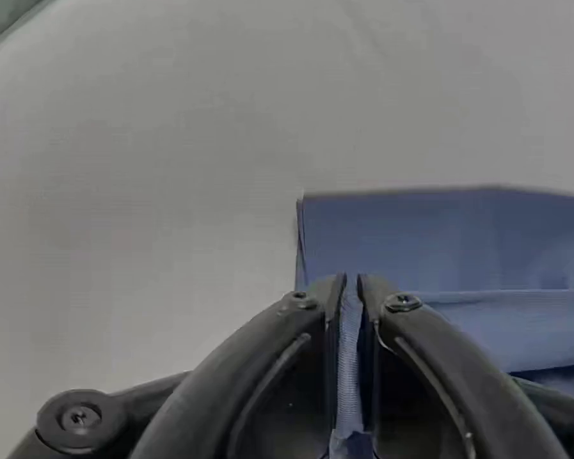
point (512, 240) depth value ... 16.8 centimetres.
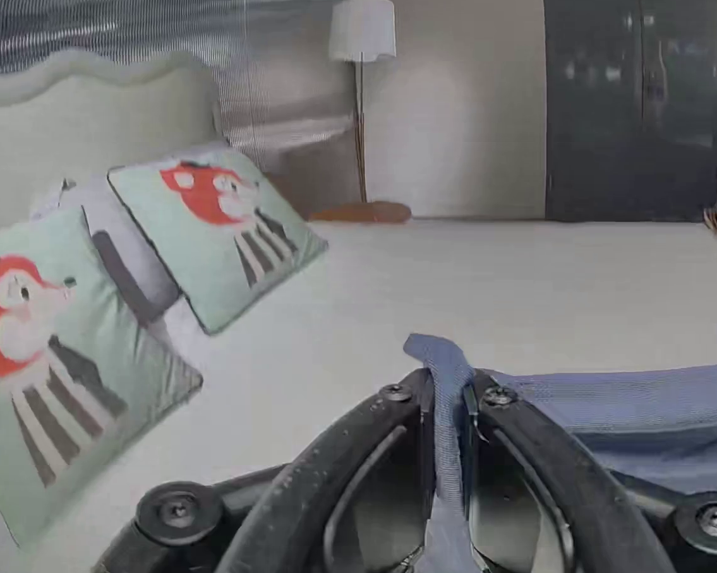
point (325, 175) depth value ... 214.6 centimetres.
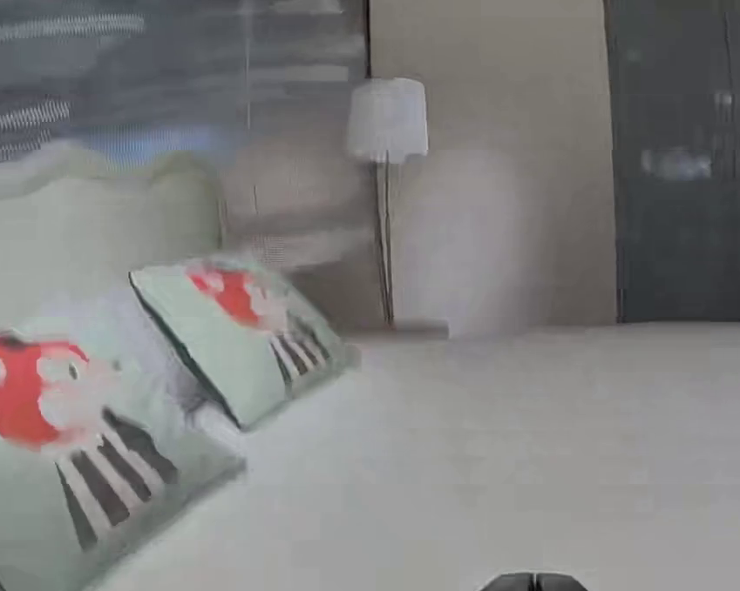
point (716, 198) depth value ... 226.7 centimetres.
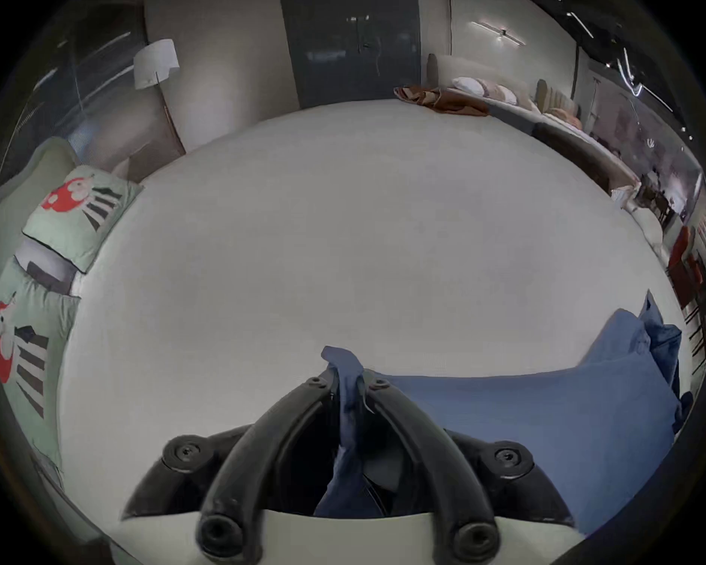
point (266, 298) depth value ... 16.7 centimetres.
